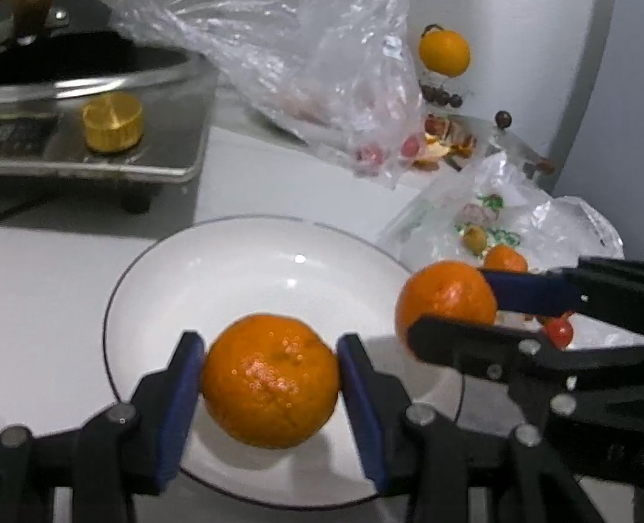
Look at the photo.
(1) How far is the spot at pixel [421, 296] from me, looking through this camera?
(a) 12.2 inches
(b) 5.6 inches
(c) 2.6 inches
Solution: (b)
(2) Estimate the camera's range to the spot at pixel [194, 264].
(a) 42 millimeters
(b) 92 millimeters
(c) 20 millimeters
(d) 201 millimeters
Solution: (d)
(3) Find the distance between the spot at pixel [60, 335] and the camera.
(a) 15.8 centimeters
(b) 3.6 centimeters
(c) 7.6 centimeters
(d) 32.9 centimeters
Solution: (a)
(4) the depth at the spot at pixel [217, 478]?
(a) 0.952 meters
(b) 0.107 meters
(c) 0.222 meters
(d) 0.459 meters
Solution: (b)
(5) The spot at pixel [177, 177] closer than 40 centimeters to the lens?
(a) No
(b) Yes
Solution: (b)
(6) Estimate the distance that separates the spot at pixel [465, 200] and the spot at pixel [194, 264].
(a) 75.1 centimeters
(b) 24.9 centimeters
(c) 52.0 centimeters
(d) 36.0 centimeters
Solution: (b)
